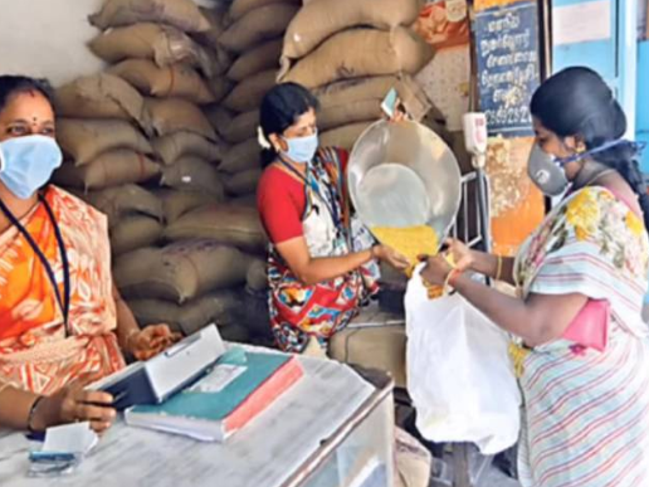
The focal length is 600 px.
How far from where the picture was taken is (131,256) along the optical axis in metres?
2.55

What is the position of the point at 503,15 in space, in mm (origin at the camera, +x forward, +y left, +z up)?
(2049, -615, 781)

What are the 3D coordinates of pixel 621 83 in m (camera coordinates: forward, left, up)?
(2.03, -1.02, 0.55)

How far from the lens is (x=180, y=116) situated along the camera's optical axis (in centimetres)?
277

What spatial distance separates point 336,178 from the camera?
1.96m

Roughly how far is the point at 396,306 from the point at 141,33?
1607mm

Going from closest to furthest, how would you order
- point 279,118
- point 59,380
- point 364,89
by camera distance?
point 59,380
point 279,118
point 364,89

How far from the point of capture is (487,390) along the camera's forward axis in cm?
151

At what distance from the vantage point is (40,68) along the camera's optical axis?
8.62 feet

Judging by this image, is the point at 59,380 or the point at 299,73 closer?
the point at 59,380

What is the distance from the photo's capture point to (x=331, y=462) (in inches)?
34.4

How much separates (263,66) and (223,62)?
0.99 feet

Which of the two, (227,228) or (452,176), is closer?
(452,176)

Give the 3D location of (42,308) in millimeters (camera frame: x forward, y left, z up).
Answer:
(1152, 536, -124)

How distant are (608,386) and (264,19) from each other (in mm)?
2114

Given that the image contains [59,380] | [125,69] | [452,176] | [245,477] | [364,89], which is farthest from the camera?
[125,69]

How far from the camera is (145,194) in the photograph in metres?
2.65

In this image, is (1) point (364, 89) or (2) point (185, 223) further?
(2) point (185, 223)

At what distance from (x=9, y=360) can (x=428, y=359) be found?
0.98 meters

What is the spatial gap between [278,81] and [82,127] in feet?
2.63

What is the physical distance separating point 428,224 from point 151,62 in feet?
5.68

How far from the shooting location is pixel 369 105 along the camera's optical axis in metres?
2.24

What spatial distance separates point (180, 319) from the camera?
2.47m
